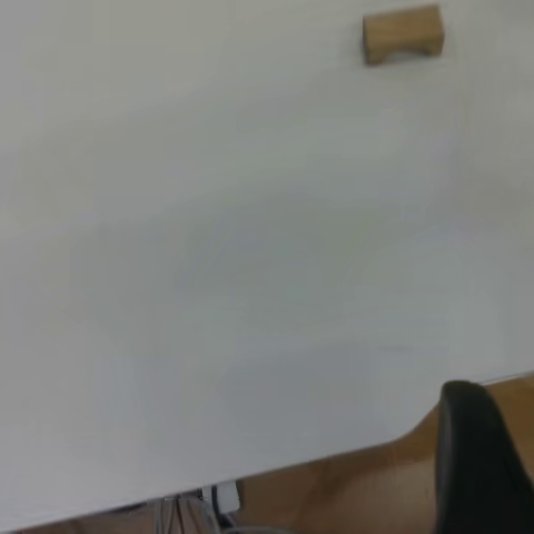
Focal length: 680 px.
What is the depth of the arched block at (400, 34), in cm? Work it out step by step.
Actual size ≈ 6.4 cm
Endpoints: (362, 41), (443, 28)
Size in the image = √((443 − 362)² + (41 − 28)²) = 82 px
Depth = focal length × actual size ÷ size in the image = 680 × 6.4 ÷ 82 = 53.1 cm
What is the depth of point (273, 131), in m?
0.56
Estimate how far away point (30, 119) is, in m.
0.59
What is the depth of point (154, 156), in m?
0.57
